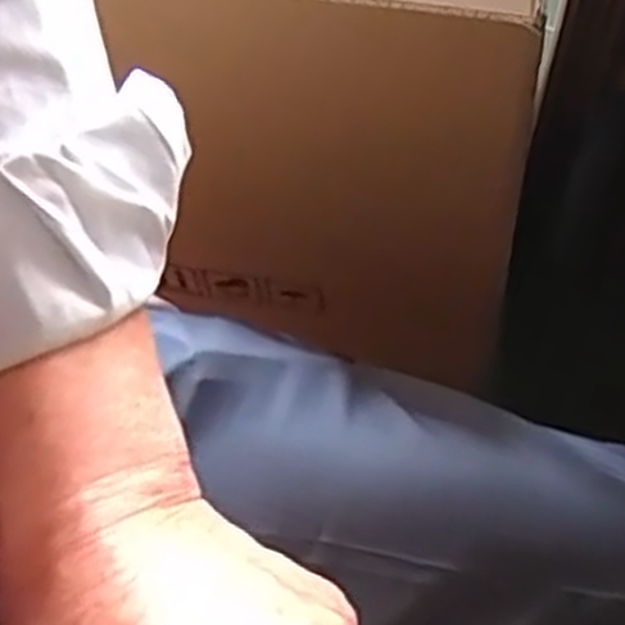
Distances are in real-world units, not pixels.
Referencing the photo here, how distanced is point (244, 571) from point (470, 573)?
0.153 m

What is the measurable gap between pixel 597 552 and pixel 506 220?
23.3 centimetres

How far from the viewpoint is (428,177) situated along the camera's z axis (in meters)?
0.598

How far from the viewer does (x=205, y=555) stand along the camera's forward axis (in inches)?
12.08

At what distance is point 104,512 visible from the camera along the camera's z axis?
0.295 m

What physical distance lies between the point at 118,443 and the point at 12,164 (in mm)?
87

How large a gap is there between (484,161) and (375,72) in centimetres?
8.6

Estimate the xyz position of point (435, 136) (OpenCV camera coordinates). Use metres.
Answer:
(0.072, -0.103, 0.570)

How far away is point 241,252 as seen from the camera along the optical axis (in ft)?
2.298

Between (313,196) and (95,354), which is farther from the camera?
(313,196)

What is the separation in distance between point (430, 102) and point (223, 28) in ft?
0.404

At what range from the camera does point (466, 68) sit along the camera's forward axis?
20.42 inches

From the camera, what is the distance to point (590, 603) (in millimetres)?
433

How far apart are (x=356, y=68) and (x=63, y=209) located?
27.8 cm

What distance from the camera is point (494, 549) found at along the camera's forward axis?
431mm

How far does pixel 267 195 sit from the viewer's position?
649 mm

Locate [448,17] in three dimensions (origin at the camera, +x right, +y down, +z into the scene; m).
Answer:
(0.070, -0.153, 0.494)

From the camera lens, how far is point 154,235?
1.102 feet

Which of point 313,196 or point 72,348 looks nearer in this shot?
point 72,348

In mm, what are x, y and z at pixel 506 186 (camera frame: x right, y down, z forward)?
(117, -76, 585)
